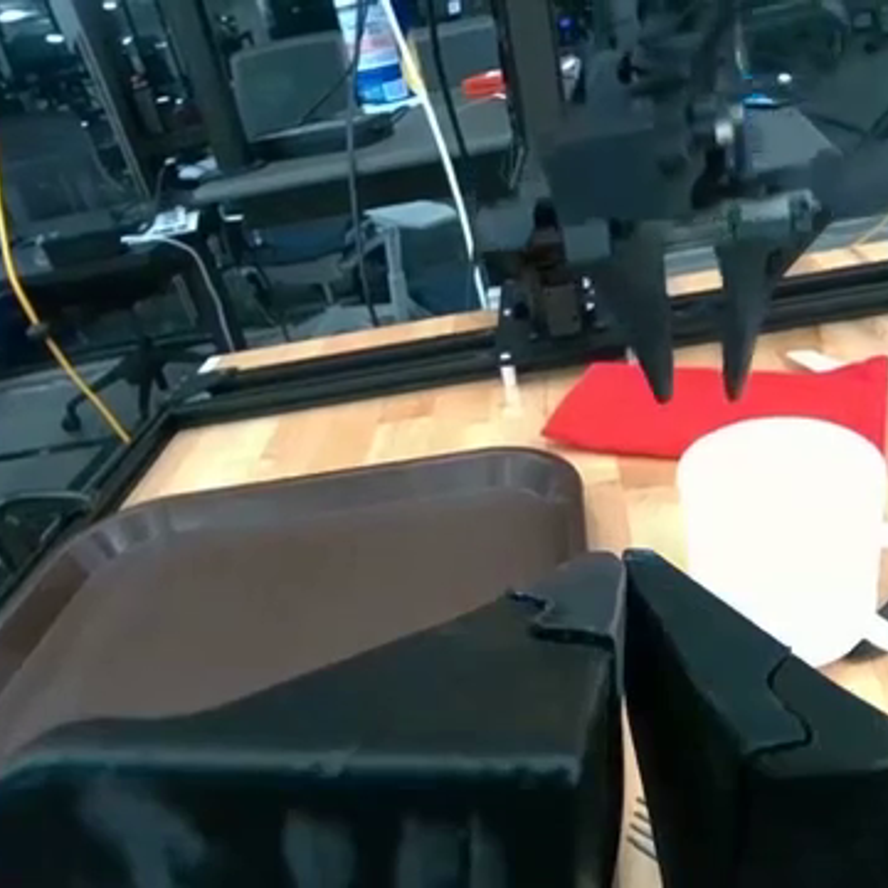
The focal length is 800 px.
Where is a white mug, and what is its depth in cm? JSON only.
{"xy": [780, 479], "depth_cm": 34.6}
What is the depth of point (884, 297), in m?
0.672
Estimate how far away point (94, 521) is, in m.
0.566
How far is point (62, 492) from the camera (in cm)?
58.4
